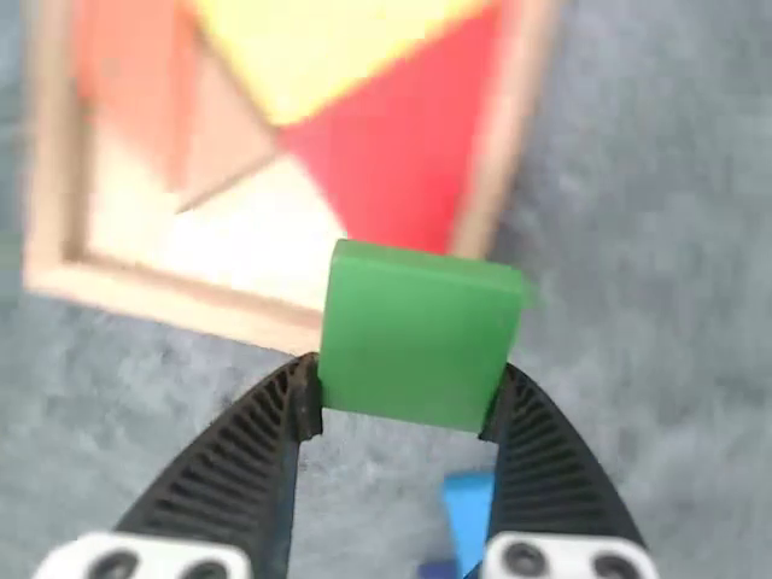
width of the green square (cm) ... 3.7
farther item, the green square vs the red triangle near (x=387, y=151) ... red triangle
